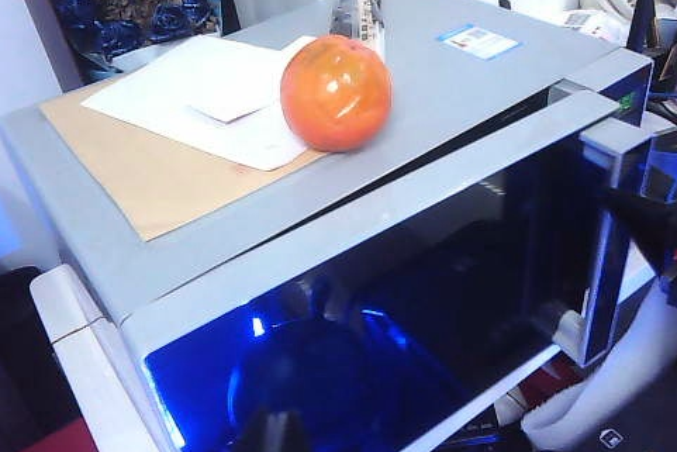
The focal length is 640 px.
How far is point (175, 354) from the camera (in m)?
0.334
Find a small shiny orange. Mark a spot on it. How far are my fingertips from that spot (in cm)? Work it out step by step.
Where the fingertips would meet: pixel (276, 421), depth ≈ 9.5 cm
Small shiny orange: pixel (337, 82), depth ≈ 40.6 cm
Ahead = object depth - fingertip depth = 40.6 - 9.5 = 31.1 cm
Right of the fingertips ≈ 0.8 cm
Down from the fingertips ≈ -9.0 cm
Total distance = √(ahead² + right² + down²) = √(31.1² + 0.8² + (-9.0)²) = 32.4 cm
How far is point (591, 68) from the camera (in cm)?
51.4
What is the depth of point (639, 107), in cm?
54.3
